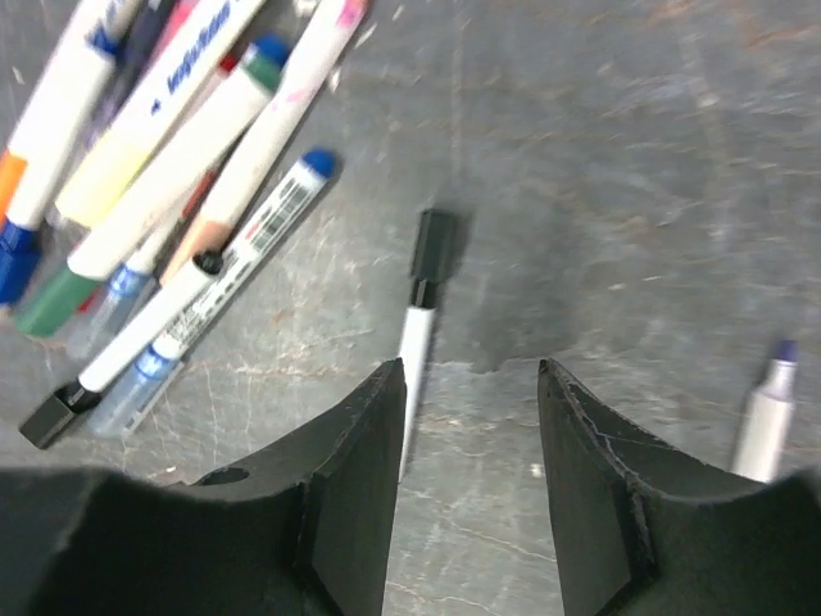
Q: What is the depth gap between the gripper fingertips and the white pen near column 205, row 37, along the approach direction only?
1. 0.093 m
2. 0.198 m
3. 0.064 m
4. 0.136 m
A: 1. 0.093 m
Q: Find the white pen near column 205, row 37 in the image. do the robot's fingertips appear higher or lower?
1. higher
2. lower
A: 2. lower
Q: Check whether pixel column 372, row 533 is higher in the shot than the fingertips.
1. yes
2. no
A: 2. no
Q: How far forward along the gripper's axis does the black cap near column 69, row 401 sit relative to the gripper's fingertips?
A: 0.019 m.
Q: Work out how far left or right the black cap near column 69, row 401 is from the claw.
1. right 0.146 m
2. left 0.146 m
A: 2. left 0.146 m
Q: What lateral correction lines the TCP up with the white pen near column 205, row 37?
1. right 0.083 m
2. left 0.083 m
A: 2. left 0.083 m
